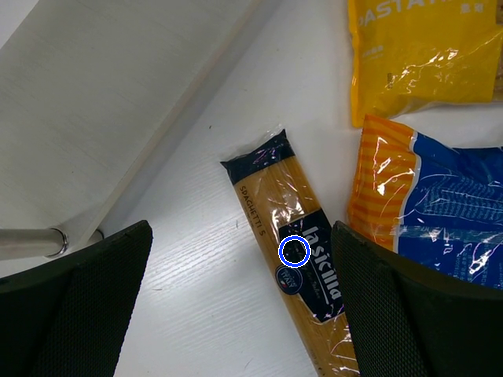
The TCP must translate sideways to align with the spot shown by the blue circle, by 5.0 cm right.
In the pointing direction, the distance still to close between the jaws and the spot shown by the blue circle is 7.4 cm.
